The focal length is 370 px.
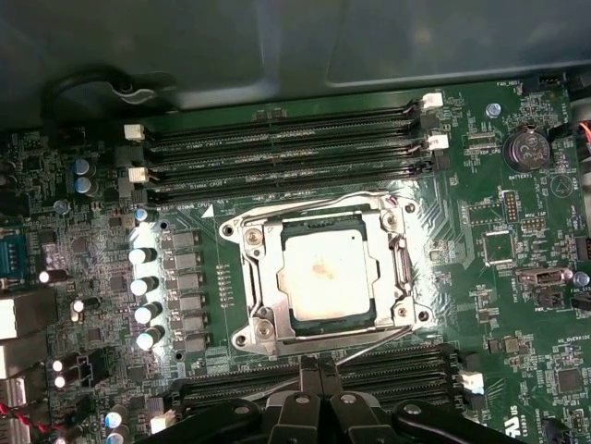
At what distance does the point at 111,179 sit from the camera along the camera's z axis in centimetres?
18.4

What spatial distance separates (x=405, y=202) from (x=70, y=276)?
6.88 inches

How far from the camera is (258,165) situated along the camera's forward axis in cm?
18.6

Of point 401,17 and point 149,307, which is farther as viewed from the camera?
point 149,307

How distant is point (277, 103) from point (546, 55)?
135mm

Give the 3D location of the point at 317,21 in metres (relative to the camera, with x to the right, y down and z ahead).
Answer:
(0.008, -0.072, 0.129)

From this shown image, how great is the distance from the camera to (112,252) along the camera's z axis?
18.3 cm

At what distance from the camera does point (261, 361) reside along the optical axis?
184 millimetres

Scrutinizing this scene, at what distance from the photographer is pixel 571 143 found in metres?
0.195

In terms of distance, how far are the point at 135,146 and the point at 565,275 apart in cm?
21.7

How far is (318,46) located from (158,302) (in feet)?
0.460

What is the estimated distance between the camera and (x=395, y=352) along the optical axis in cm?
18.5

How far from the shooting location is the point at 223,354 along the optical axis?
7.23 inches

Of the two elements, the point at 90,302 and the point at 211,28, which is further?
the point at 90,302

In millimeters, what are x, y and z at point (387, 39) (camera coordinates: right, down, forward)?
(37, -75, 145)

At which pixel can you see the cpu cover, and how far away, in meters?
(392, 268), 0.182 meters

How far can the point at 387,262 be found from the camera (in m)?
0.182

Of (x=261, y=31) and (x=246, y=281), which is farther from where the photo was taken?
(x=246, y=281)
